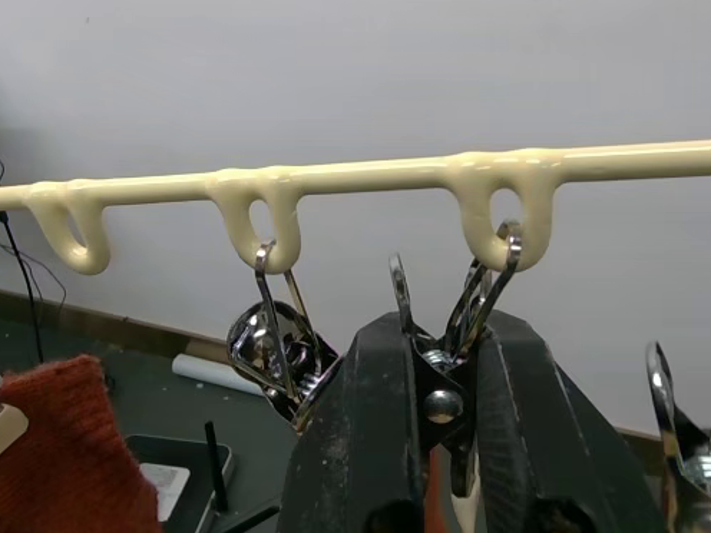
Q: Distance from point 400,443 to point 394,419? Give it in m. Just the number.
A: 0.004
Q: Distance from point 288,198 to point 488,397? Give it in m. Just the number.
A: 0.042
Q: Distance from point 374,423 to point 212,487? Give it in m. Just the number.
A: 1.012
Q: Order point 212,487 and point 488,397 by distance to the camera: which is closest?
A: point 488,397
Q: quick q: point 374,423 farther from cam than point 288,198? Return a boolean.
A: False
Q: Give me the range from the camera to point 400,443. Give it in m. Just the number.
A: 0.065
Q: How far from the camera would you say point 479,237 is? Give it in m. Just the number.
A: 0.079
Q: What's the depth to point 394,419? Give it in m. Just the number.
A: 0.068
